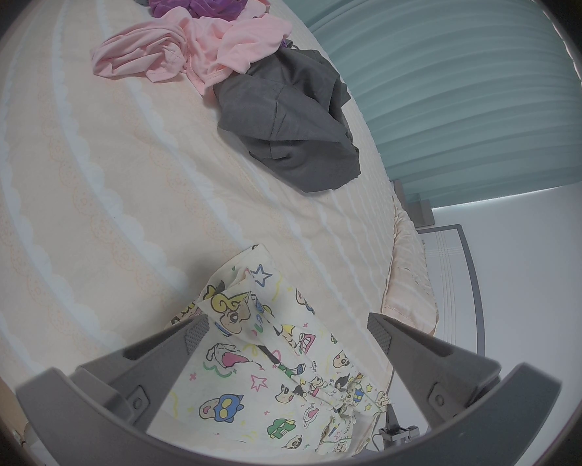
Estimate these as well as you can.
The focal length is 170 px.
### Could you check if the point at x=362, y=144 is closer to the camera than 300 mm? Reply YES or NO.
NO

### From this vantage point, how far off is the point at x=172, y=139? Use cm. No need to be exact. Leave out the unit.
13

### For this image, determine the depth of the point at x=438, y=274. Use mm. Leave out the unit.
817

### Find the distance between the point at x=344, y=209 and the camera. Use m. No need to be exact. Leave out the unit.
0.38

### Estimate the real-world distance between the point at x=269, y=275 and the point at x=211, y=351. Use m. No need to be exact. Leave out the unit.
0.10

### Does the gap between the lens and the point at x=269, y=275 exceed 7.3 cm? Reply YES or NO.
YES

